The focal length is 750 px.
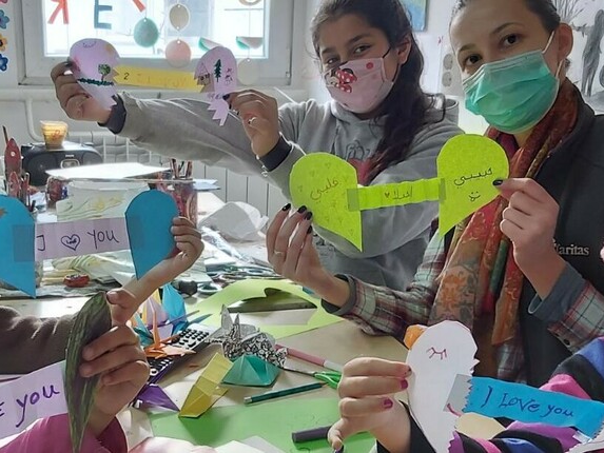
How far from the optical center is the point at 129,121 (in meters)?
1.33

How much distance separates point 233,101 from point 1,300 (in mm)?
781

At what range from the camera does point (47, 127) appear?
2.71 meters

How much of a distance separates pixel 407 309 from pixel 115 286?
73cm

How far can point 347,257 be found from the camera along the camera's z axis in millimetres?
1589

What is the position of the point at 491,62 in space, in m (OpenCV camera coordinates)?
(0.28, -0.25, 1.17)

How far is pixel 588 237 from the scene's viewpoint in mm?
1182

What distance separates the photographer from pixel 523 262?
3.47ft

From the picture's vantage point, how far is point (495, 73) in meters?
1.15

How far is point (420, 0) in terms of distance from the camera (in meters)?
2.91

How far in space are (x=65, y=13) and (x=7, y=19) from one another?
259mm

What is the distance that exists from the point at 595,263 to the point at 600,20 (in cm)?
101

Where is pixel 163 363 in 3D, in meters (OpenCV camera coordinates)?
(-0.24, 0.24, 1.29)

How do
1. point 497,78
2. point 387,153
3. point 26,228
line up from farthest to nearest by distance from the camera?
1. point 387,153
2. point 497,78
3. point 26,228

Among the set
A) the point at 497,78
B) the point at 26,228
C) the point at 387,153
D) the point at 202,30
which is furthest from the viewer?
the point at 202,30

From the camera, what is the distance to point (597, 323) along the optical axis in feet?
3.57

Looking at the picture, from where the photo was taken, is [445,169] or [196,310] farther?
[196,310]

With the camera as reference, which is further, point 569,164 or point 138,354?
point 569,164

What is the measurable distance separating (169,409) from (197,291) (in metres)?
0.57

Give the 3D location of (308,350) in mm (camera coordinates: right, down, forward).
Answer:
(11, 233, 1426)

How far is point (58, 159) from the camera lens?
2615mm

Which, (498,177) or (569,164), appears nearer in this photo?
(498,177)

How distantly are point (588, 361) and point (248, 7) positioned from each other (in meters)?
2.93
